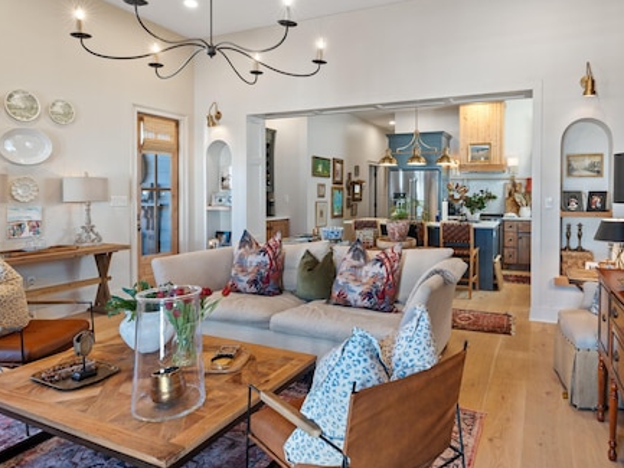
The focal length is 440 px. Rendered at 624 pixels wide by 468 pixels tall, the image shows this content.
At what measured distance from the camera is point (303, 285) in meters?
3.57

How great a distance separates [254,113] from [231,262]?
9.03 feet

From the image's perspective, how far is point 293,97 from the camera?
575cm

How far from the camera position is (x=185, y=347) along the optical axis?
200cm

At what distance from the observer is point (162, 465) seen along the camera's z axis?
152 cm

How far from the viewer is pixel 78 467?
7.43 ft

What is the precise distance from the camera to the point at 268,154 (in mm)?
8374

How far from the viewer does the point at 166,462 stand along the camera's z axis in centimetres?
152

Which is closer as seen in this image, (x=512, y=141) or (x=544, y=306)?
(x=544, y=306)

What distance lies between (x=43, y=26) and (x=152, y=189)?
214 centimetres

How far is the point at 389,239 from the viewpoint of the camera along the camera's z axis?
6052 mm

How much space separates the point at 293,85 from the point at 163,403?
15.4ft

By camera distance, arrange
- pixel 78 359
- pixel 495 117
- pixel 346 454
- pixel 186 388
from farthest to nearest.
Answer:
1. pixel 495 117
2. pixel 78 359
3. pixel 186 388
4. pixel 346 454

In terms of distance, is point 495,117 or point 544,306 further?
point 495,117

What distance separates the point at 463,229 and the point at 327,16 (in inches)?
129

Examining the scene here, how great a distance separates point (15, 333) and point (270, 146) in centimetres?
602

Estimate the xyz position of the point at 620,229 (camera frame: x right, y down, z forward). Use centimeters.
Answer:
(229, -3, 302)

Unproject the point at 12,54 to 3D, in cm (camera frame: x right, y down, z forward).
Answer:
(-288, -176, 453)

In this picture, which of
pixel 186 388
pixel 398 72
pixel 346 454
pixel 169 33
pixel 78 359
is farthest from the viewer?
pixel 169 33

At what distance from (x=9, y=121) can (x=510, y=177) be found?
769 centimetres

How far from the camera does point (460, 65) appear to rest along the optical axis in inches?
182

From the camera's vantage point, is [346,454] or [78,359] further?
[78,359]

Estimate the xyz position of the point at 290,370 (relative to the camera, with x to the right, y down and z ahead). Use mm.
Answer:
(-95, 666, 2202)
